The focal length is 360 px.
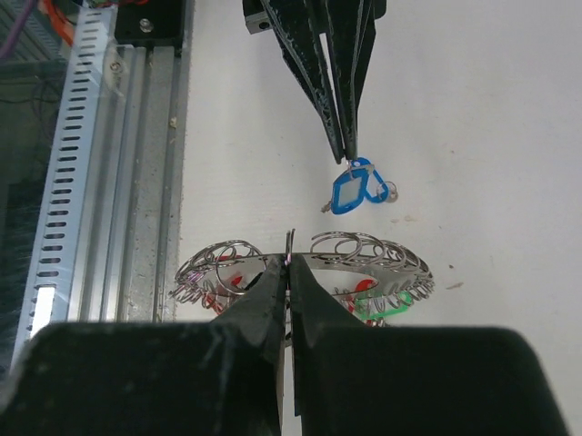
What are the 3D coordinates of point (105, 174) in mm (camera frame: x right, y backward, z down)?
(-175, -329, -43)

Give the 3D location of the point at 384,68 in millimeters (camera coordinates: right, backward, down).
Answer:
(94, -362, -156)

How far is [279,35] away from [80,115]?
28.5 centimetres

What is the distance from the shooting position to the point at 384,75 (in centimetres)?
35.9

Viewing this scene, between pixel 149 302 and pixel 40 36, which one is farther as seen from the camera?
pixel 40 36

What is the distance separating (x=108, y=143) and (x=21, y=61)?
0.615m

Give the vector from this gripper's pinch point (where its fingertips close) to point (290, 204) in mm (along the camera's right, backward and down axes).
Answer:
(0, -166, -32)

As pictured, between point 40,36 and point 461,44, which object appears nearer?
point 461,44

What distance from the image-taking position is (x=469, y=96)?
35.2cm

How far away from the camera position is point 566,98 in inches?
13.80

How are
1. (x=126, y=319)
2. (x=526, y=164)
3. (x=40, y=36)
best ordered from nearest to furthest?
(x=126, y=319) < (x=526, y=164) < (x=40, y=36)

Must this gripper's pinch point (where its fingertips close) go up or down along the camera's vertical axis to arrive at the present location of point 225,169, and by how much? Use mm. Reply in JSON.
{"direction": "up", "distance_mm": 65}

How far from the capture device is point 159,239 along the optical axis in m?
0.310

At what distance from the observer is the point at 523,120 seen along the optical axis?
343 millimetres

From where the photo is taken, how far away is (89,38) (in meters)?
0.377

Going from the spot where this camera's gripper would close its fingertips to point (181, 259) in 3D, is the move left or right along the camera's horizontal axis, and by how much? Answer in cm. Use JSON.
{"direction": "left", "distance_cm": 9.3}

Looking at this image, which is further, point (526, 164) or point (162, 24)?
point (162, 24)

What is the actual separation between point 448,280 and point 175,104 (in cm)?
30.4

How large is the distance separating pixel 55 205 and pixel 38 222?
0.020m

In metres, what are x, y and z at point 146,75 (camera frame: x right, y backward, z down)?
(-0.151, -0.365, -0.150)

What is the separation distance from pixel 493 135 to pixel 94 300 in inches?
15.40

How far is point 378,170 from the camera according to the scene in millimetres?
327

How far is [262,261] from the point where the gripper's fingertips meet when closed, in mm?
16

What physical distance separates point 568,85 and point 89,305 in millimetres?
499

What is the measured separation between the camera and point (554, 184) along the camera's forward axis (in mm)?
322

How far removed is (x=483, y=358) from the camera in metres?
0.032

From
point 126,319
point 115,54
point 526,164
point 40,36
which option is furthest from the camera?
point 40,36
